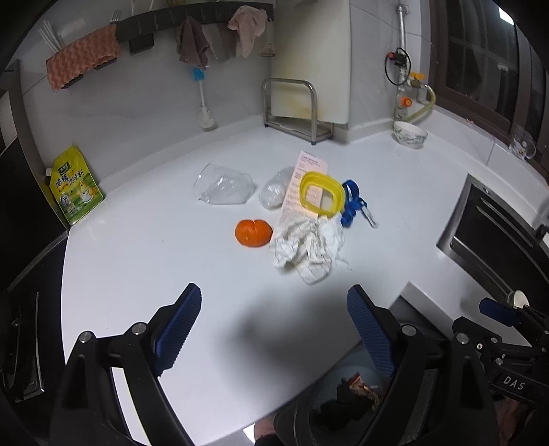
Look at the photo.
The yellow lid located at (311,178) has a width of 74 mm.
